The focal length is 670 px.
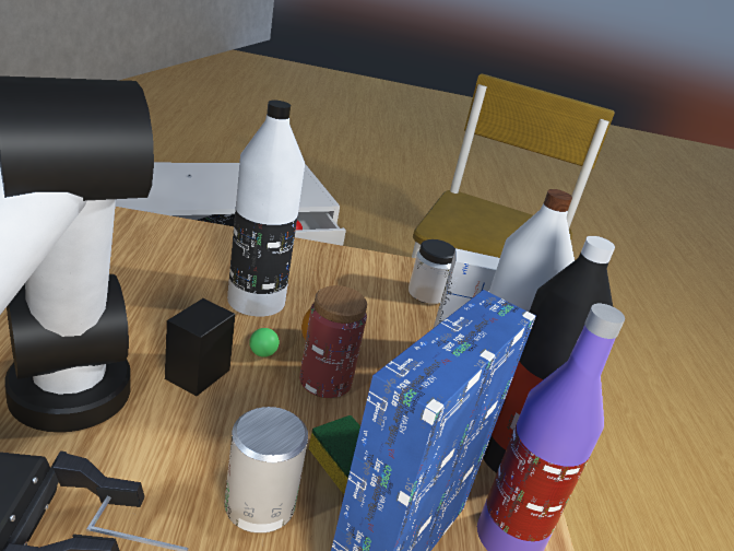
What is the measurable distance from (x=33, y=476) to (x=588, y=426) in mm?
475

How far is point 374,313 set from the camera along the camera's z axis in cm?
106.5

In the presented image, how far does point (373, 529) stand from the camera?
0.56m

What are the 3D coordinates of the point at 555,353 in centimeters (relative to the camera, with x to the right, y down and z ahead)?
(20.2, 8.4, 71.2)

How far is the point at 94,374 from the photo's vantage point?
2.507 feet

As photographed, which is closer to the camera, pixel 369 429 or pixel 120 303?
pixel 369 429

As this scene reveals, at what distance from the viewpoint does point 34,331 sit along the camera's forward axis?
0.69 m

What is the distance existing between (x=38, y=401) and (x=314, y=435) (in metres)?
0.30

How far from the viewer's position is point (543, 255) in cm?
78.9

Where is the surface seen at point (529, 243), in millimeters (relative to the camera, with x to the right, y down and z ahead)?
(194, -39, 795)

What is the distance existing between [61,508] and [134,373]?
212mm

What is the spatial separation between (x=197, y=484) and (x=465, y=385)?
1.178ft

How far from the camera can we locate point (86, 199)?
22.07 inches

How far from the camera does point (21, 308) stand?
689 mm

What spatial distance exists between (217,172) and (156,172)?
17.4 cm

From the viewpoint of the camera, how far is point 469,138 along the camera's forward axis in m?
2.12

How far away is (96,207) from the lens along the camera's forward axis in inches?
22.98

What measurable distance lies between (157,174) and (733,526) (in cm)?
185.9

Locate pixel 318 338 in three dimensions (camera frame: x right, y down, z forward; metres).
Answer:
(-0.060, 0.077, 0.826)
